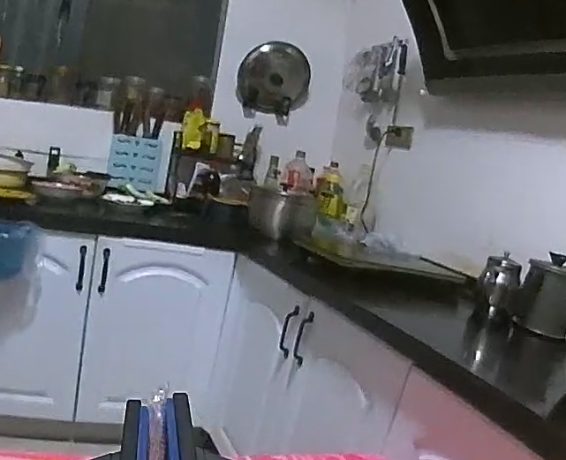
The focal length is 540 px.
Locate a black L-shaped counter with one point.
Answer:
(456,312)

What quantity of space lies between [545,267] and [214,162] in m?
1.260

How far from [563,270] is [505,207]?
14.18 inches

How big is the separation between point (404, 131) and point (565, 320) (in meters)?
0.963

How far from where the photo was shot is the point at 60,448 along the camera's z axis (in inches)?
56.09

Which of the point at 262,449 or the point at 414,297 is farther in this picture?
the point at 262,449

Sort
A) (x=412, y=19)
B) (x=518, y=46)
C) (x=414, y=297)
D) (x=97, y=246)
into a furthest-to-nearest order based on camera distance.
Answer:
1. (x=412, y=19)
2. (x=97, y=246)
3. (x=518, y=46)
4. (x=414, y=297)

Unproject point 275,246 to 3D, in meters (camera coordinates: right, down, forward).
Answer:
(-0.019, 0.046, 1.518)

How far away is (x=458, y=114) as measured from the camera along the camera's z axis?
162.9cm

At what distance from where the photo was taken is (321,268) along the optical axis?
4.136 ft

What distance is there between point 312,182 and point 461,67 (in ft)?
2.229

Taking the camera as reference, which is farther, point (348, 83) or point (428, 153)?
point (348, 83)

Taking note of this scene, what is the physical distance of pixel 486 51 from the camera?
4.519ft

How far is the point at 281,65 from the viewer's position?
2.087m

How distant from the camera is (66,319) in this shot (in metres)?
1.415

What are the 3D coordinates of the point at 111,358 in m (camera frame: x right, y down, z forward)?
(-0.491, 0.373, 1.490)

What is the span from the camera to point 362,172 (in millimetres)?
2022

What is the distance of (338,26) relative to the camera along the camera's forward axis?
2216 mm
